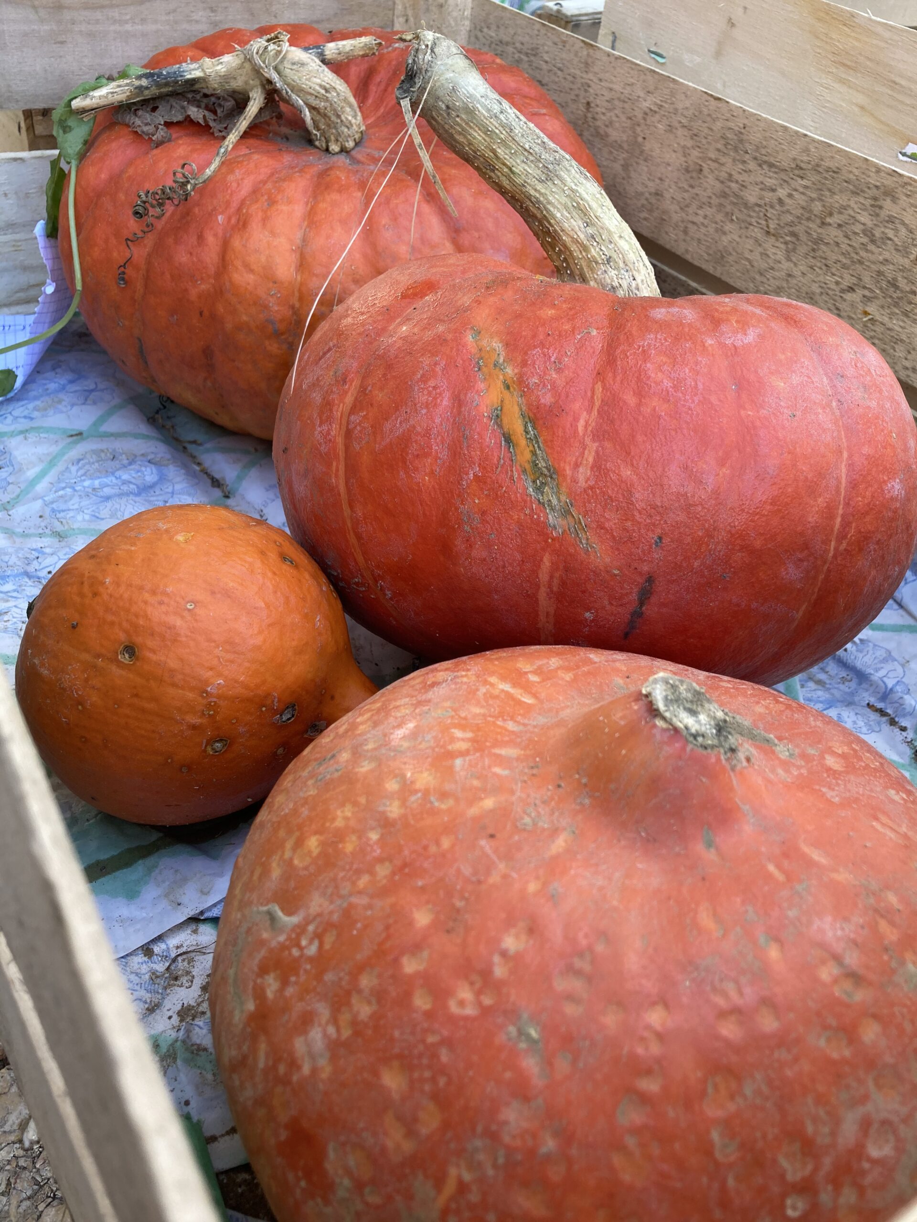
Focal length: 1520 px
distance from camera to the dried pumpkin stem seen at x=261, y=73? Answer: It's roughly 76.4 cm from the lens.
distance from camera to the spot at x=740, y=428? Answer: It's roughly 59.1 cm from the lens.
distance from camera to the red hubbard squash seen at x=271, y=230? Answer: It's roughly 75.0 cm from the lens.
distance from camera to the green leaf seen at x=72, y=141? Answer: It's roughly 80.6 cm from the lens.
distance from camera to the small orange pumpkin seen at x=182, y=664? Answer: It's roughly 58.1 cm from the lens.
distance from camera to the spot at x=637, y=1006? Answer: It's roughly 46.2 cm from the lens.
